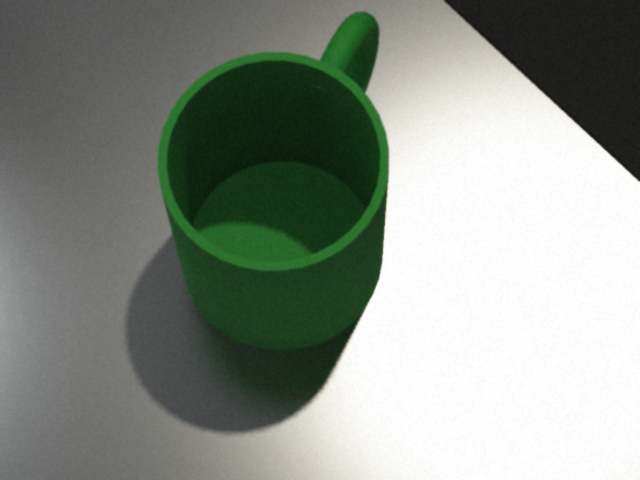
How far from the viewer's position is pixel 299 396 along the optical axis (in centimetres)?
71.8

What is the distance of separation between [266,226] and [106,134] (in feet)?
0.232

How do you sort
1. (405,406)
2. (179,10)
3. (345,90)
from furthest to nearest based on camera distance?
1. (179,10)
2. (405,406)
3. (345,90)

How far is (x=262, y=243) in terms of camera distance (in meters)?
0.731

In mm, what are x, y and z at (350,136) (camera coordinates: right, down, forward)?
(10, -35, 685)

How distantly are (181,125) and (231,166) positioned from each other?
79 mm

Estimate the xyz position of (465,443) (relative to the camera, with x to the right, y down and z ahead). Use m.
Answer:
(0.051, 0.072, 0.712)

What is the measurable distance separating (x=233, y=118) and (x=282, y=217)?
0.193 feet

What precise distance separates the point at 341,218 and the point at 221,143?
5.8 cm

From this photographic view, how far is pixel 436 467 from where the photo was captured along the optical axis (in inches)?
27.93

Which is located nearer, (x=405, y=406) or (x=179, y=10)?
(x=405, y=406)

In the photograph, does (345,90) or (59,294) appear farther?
(59,294)

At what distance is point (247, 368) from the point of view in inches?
28.38

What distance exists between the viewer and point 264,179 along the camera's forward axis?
2.422 feet

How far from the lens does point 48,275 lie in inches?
28.83

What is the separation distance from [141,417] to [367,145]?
0.132 metres

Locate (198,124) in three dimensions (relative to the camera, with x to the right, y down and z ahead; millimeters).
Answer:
(-40, -38, 670)

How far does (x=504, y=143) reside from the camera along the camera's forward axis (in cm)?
74.6

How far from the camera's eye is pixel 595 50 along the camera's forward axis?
142.9cm

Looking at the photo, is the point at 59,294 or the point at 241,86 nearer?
the point at 241,86

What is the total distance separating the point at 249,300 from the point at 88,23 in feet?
0.510

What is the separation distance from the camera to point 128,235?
736 millimetres

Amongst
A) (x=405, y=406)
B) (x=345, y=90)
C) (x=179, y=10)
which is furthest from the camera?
(x=179, y=10)
